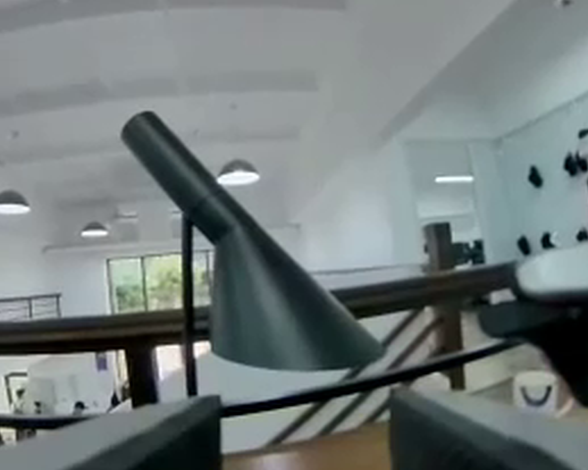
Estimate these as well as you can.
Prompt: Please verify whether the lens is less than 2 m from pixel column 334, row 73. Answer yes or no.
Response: no

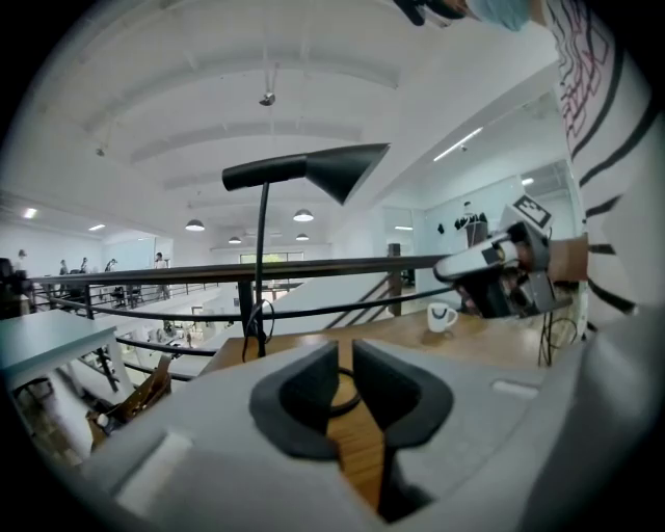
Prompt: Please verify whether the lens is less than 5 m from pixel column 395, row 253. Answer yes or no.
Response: yes

